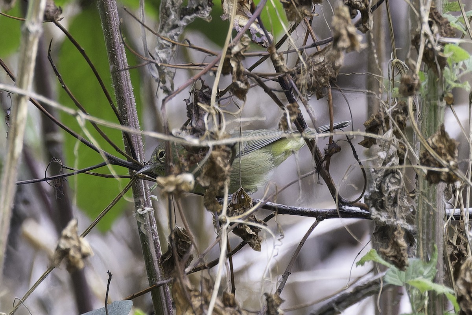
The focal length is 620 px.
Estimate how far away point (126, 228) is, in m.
0.366
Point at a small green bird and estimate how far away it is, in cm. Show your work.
Location: (245, 157)
Opposite edges: (137, 172), (349, 123)
Size in pixels = sqrt((349 - 137)^2 + (172 - 123)^2) = 218 px
True size ≈ 11.5 cm
Depth = focal length * true size / size in pixels = 620 * 11.5 / 218 = 32.7 cm
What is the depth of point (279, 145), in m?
0.344
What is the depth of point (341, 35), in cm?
16.1
